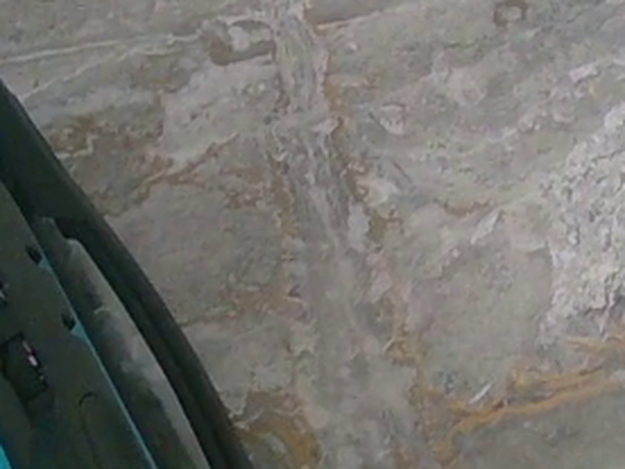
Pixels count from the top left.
- depth at the spot at pixel 537,5 (centimetres): 34.0
- deeper of the spot at pixel 161,168 and the spot at pixel 93,243: spot at pixel 161,168
- the spot at pixel 598,424 distance to camera (centimetres): 29.6
- the spot at pixel 467,447 depth estimate (centimetres): 29.7
- the spot at pixel 463,422 z distance from camera (centimetres): 29.9
